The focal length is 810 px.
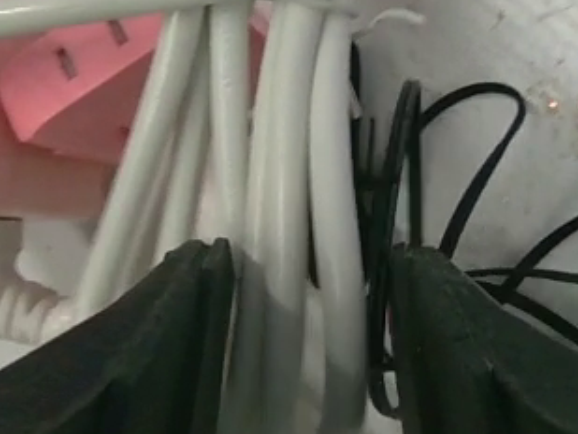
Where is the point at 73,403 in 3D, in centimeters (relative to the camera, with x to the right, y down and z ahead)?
(-1.9, 1.7, 7.5)

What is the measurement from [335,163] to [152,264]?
0.140 feet

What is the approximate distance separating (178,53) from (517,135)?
0.094 meters

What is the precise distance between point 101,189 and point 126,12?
0.079 meters

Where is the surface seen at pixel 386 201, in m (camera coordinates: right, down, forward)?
(0.025, -0.004, 0.207)

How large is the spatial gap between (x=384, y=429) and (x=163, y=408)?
0.133 m

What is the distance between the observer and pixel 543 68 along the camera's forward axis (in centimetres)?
19.3

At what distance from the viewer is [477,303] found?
0.108 meters

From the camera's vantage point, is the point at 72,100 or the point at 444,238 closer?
the point at 72,100

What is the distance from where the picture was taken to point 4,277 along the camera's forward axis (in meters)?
0.190

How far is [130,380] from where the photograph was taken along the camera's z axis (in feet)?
0.275

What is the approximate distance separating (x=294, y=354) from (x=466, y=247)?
0.080m

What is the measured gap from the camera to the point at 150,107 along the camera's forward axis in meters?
0.146

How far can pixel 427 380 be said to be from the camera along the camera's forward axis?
0.345ft

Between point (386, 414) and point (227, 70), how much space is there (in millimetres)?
109

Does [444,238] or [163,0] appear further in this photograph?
[444,238]

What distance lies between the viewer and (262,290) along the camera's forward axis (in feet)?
0.459

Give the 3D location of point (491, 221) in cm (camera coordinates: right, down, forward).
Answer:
(5.1, 0.1, 20.3)

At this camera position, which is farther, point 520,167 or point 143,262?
point 520,167

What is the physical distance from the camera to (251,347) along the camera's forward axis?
0.464 ft

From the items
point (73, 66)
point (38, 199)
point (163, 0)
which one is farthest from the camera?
point (38, 199)

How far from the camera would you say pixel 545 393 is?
78mm

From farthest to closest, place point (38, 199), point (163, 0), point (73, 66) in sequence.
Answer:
point (38, 199) → point (73, 66) → point (163, 0)
